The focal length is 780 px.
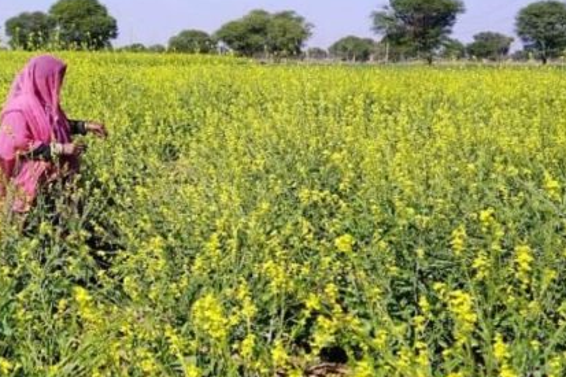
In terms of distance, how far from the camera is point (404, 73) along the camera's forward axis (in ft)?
45.3

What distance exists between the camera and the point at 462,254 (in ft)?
11.3

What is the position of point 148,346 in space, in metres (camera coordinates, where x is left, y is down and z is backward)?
(0.47, 0.55, -2.68)

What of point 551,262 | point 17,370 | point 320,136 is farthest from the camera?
point 320,136

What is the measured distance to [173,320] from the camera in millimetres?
3162

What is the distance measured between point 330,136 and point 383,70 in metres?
9.43

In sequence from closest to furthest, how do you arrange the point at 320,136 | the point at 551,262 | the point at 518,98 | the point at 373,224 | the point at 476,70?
the point at 551,262, the point at 373,224, the point at 320,136, the point at 518,98, the point at 476,70

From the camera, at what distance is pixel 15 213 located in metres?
4.20

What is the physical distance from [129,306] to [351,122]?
15.5 feet

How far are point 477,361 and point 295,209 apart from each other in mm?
1564

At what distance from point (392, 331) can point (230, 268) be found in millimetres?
1035

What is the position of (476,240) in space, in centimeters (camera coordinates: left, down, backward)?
(-87, 24, -359)

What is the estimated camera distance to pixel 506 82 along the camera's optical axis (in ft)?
36.1

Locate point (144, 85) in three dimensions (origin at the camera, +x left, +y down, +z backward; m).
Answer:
(1.97, -1.46, -11.02)

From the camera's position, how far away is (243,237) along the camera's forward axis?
387 cm

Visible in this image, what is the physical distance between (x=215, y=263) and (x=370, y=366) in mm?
1261

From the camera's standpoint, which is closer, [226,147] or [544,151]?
[544,151]

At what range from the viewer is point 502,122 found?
6.75 meters

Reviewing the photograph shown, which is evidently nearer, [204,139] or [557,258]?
[557,258]

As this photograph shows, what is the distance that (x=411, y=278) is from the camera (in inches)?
134

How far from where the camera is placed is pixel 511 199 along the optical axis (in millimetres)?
3948

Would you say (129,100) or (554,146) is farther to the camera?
(129,100)

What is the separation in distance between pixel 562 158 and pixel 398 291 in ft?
7.41
